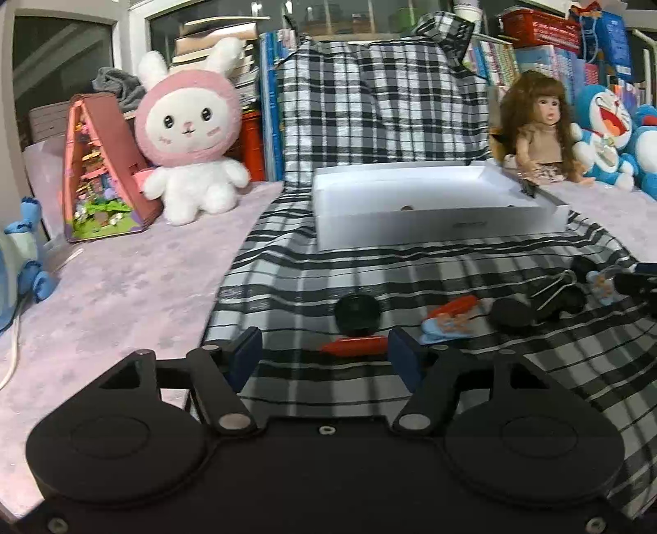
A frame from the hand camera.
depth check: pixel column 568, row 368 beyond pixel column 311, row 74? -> No
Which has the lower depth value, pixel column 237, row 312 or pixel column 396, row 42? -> Looks like pixel column 237, row 312.
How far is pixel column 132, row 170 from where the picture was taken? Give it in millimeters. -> I'd say 427 mm.
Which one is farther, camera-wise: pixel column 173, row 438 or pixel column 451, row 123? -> Pixel column 451, row 123 is deeper.
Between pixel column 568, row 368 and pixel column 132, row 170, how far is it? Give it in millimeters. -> Looks like 601 mm.
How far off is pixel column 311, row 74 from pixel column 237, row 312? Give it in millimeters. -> My estimate is 436 mm.
